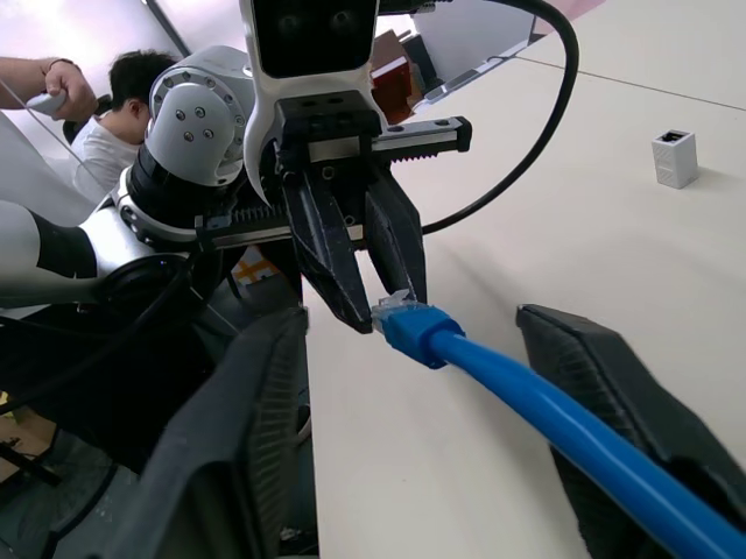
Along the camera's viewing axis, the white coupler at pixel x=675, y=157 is 11.8 in out.
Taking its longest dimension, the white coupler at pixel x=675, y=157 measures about 1.5 in.
